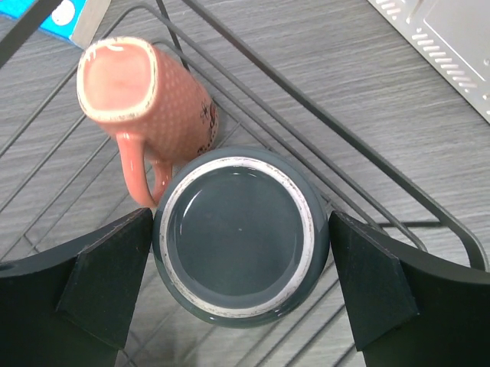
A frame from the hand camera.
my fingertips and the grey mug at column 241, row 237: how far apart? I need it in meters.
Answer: 0.014 meters away.
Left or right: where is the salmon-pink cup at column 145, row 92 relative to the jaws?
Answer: Left!
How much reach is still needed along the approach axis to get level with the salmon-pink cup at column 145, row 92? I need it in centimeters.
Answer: The salmon-pink cup at column 145, row 92: 4.4 centimeters.
